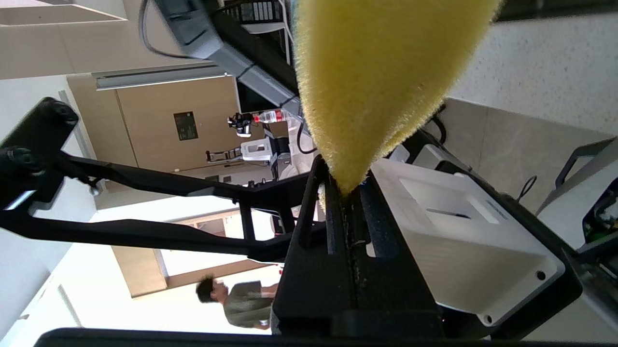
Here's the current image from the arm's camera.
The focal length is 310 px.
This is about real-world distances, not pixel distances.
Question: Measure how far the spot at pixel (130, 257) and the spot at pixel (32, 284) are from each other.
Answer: The straight-line distance between the spot at pixel (130, 257) and the spot at pixel (32, 284) is 1.10 metres.

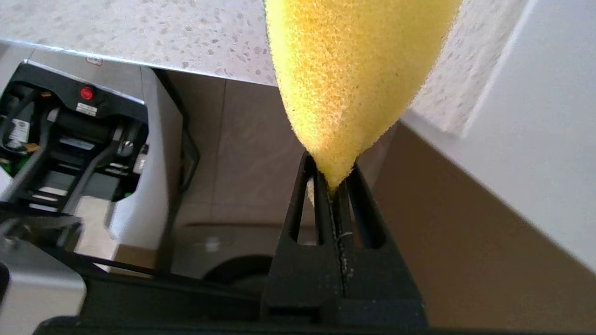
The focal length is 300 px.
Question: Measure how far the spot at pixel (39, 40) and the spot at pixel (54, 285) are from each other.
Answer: The straight-line distance between the spot at pixel (39, 40) and the spot at pixel (54, 285) is 0.21 metres.

